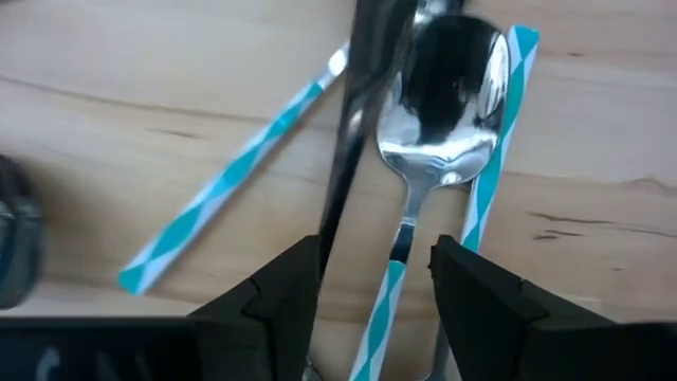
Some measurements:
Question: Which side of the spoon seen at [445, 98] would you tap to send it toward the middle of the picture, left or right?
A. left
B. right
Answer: B

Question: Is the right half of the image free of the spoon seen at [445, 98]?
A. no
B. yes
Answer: A

